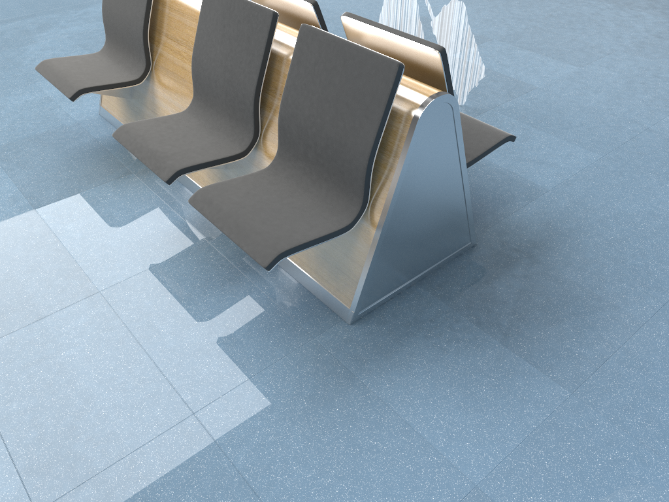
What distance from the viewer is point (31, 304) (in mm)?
2227

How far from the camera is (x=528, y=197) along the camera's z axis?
2.78m

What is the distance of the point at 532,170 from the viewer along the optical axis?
9.74 feet

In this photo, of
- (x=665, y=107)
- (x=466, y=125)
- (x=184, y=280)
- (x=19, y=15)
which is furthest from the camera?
(x=19, y=15)

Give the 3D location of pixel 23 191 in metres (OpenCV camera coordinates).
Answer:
(-1.52, -0.29, 2.84)

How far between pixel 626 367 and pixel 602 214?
0.93 meters

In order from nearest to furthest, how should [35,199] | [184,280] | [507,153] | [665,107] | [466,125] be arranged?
[184,280] < [466,125] < [35,199] < [507,153] < [665,107]

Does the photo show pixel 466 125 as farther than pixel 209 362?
Yes

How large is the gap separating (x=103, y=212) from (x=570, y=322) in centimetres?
207

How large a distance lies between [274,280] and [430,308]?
24.6 inches

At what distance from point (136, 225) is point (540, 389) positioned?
1819mm

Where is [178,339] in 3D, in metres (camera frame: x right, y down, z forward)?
(-0.56, 0.32, 2.09)

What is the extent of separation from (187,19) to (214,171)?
2.33 ft

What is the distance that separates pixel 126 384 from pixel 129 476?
0.34 m

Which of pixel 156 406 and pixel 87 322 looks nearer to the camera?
pixel 156 406

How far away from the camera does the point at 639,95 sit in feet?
12.0

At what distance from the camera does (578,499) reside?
162 cm

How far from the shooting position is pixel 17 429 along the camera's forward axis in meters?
1.80

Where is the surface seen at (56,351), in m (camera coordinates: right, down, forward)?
(-0.98, 0.35, 2.05)

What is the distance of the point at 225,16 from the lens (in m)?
2.34

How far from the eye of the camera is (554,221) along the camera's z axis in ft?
8.62

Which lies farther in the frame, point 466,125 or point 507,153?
point 507,153

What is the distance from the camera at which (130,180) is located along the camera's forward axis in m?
2.91
